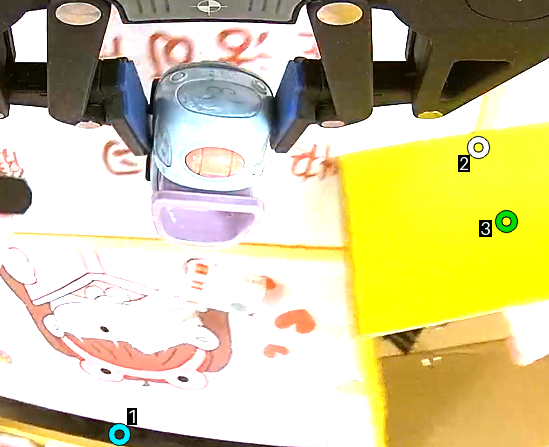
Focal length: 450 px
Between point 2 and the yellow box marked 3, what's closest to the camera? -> the yellow box marked 3
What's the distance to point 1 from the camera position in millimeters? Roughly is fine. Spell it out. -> five hundred forty-eight millimetres
